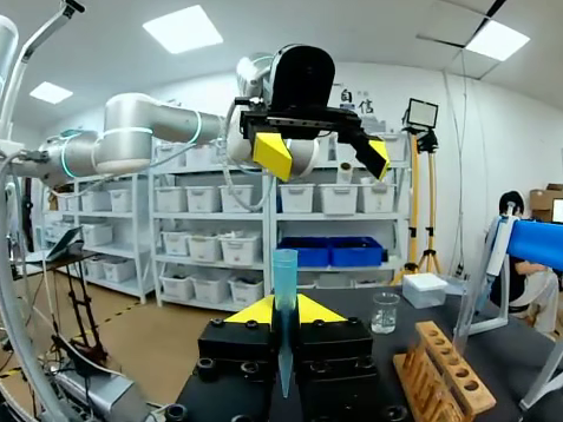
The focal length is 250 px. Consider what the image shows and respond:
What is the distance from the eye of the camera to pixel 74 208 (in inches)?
94.44

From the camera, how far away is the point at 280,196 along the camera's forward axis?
6.874 ft

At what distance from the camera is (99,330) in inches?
60.07

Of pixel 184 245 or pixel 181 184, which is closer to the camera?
pixel 184 245

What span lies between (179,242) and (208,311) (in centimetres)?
72.5

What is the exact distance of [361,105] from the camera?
93.66 inches

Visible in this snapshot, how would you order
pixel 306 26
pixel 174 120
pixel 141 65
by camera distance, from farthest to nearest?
pixel 141 65, pixel 306 26, pixel 174 120

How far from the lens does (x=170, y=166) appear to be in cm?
224.7

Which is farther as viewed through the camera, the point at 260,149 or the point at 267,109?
the point at 267,109

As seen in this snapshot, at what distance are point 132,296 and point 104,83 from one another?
108.62 inches

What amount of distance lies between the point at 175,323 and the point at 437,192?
9.449 ft

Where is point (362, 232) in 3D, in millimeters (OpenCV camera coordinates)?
(826, 223, 2434)

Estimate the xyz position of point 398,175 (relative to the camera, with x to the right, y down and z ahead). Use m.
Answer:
(1.075, -0.330, 2.103)

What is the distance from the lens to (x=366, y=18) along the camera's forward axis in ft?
5.187

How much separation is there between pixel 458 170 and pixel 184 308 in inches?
128.29

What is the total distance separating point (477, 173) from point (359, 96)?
1.638 meters

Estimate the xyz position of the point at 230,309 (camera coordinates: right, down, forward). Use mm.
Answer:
(-463, 894, 2109)

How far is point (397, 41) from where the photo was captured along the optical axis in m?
1.842

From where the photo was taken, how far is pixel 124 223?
2803 mm

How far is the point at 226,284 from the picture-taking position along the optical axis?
2.241 meters

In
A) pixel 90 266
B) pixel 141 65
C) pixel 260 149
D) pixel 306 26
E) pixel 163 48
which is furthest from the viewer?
pixel 90 266

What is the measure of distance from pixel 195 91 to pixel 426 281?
118.62 inches
